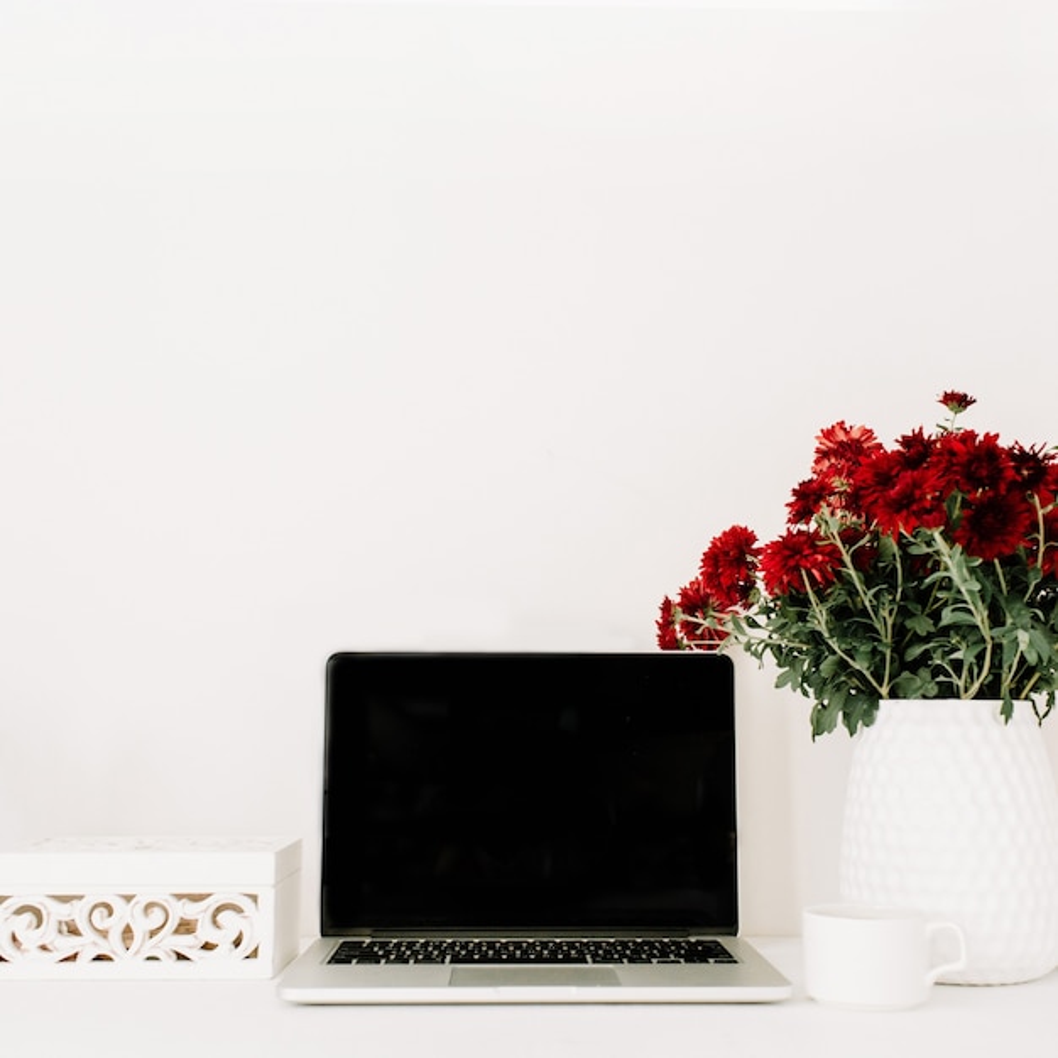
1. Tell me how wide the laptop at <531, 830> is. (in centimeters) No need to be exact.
about 31 centimeters
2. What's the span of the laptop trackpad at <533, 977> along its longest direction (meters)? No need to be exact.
about 0.11 meters
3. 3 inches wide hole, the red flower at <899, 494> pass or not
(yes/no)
yes
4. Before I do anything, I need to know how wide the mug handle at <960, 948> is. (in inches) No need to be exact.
about 1 inch
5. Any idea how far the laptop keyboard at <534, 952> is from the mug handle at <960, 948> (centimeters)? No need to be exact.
about 29 centimeters
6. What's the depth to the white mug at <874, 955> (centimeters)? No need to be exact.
about 107 centimeters
